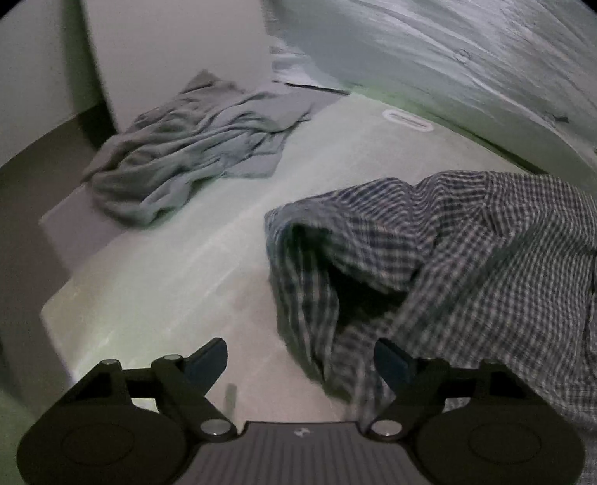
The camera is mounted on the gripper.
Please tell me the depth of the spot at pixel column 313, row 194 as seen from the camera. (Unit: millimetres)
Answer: 316
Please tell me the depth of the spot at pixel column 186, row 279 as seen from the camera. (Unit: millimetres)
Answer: 234
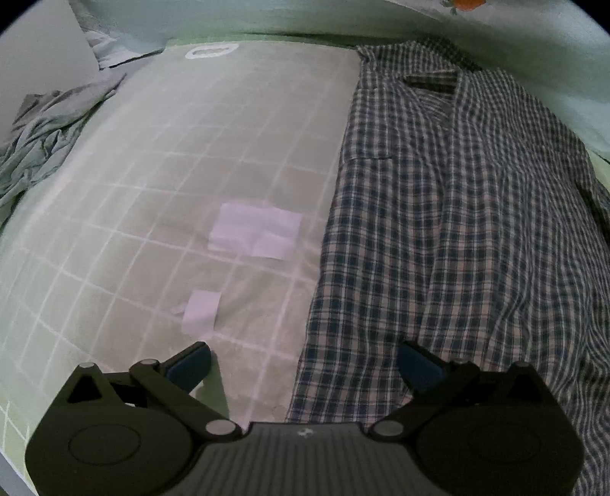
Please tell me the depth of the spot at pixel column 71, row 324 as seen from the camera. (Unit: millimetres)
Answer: 157
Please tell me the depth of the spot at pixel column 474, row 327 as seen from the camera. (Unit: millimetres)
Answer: 131
